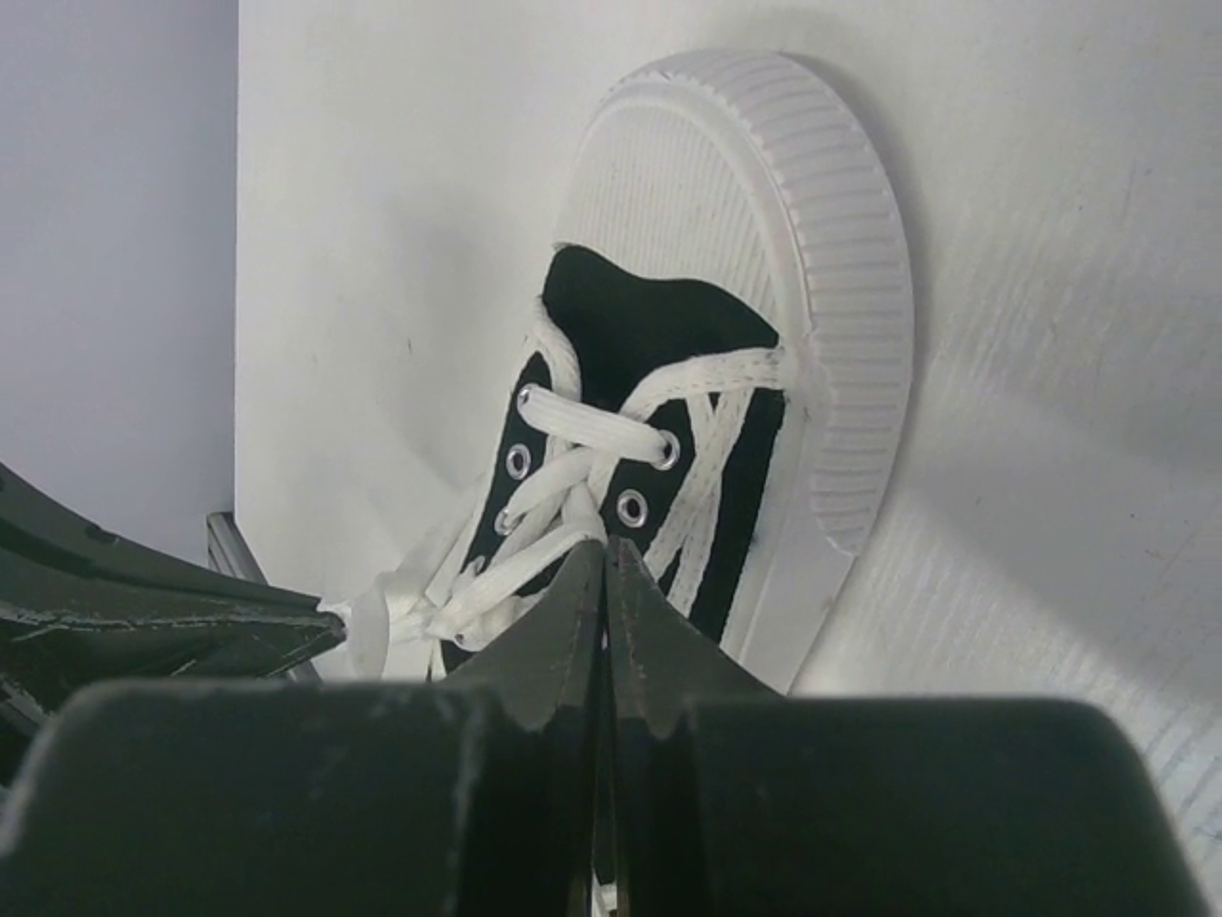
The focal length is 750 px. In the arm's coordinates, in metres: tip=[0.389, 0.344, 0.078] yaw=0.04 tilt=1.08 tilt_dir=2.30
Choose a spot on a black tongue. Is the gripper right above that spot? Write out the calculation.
Black tongue: at (631, 325)
Where the gripper would land: (668, 543)
Error right in the picture ≈ -0.015 m
Error up in the picture ≈ 0.047 m
Picture right, in the arm's axes = (cos(yaw), sin(yaw)) = (cos(0.04), sin(0.04)) = (0.999, 0.040)
Picture up, in the arm's axes = (-sin(yaw), cos(yaw)) = (-0.040, 0.999)
Move = error right × picture right + error up × picture up = -0.015 × (0.999, 0.040) + 0.047 × (-0.040, 0.999) = (-0.017, 0.046) m
New position = tip + move = (0.389, 0.344) + (-0.017, 0.046) = (0.372, 0.390) m
Distance to move = √((-0.017)² + 0.046²) = 0.049 m
Lined up (within 0.02 m)? 0.049 ≥ 0.02, so no
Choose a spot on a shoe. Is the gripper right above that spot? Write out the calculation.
Shoe: at (707, 405)
Where the gripper would land: (668, 543)
Error right in the picture ≈ 0.009 m
Error up in the picture ≈ 0.030 m
Picture right, in the arm's axes = (cos(yaw), sin(yaw)) = (cos(0.04), sin(0.04)) = (0.999, 0.040)
Picture up, in the arm's axes = (-sin(yaw), cos(yaw)) = (-0.040, 0.999)
Move = error right × picture right + error up × picture up = 0.009 × (0.999, 0.040) + 0.030 × (-0.040, 0.999) = (0.008, 0.030) m
New position = tip + move = (0.389, 0.344) + (0.008, 0.030) = (0.397, 0.374) m
Distance to move = √(0.008² + 0.030²) = 0.031 m
Lined up (within 0.02 m)? 0.031 ≥ 0.02, so no
